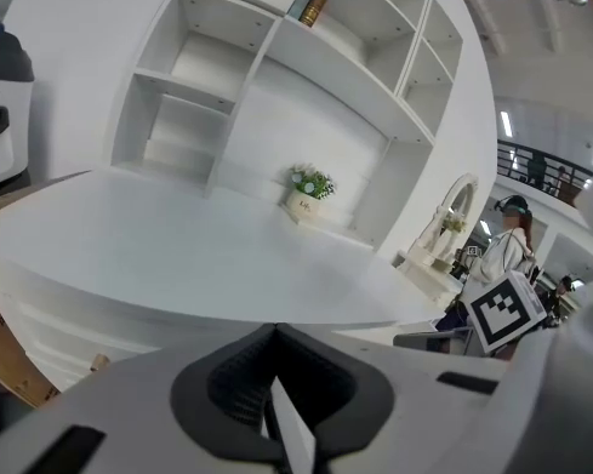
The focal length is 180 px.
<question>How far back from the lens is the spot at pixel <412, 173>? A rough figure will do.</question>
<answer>It's roughly 27 in from the lens.</answer>
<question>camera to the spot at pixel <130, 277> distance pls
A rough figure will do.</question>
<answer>Its depth is about 5 in.</answer>
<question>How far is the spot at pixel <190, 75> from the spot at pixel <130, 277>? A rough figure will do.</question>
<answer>Straight line: 27 in.</answer>
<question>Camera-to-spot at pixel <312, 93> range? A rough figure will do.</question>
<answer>Depth: 24 in.</answer>
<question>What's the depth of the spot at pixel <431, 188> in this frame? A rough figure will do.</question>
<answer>44 in.</answer>
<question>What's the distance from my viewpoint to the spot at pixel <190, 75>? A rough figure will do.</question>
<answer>Somewhere near 17 in.</answer>
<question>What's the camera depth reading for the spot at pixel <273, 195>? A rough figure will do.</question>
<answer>It's 29 in away.</answer>
